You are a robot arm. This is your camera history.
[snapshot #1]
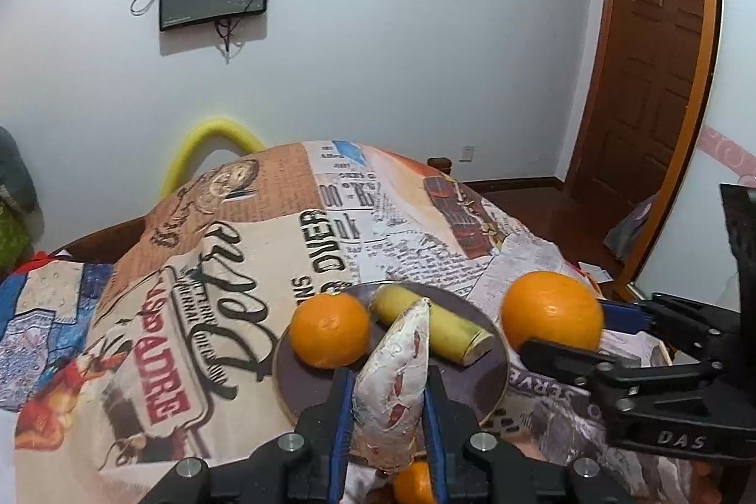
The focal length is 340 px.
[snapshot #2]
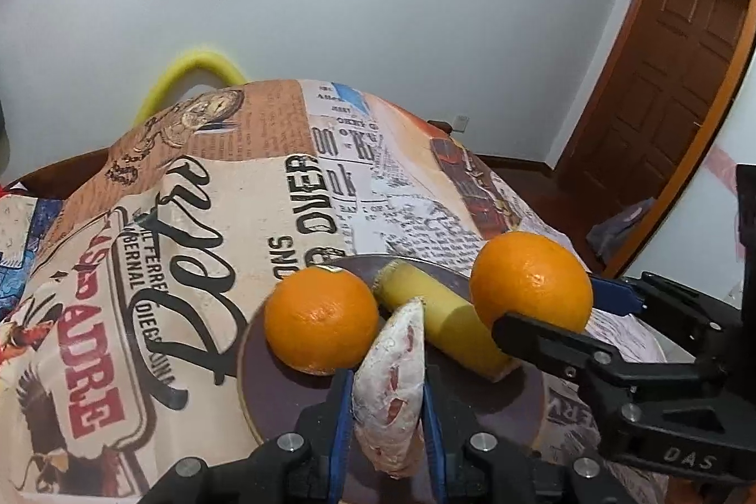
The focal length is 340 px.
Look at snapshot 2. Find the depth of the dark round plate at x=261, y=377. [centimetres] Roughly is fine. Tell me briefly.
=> About 18 centimetres from the camera.
